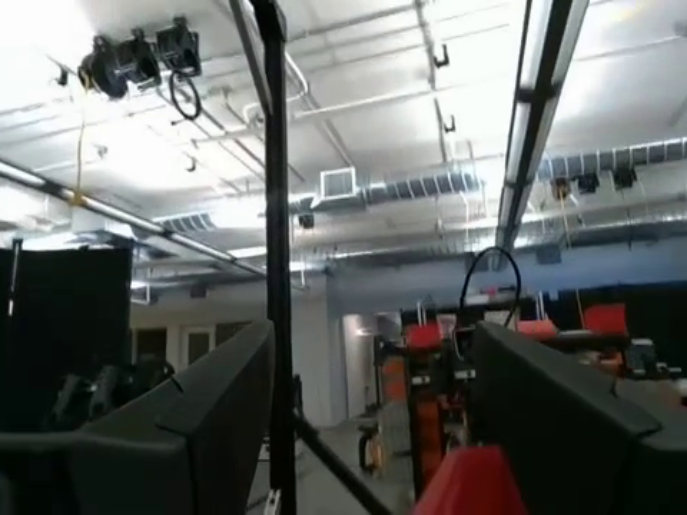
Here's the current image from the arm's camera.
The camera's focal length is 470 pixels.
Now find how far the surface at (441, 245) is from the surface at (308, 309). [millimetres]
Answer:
1703 millimetres
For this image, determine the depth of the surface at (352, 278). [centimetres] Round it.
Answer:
542 centimetres
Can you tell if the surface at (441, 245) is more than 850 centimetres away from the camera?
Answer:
no
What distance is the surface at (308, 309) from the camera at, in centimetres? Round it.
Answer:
546 centimetres
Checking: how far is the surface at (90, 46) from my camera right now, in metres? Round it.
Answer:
2.77 metres
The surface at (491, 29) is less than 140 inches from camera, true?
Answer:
yes
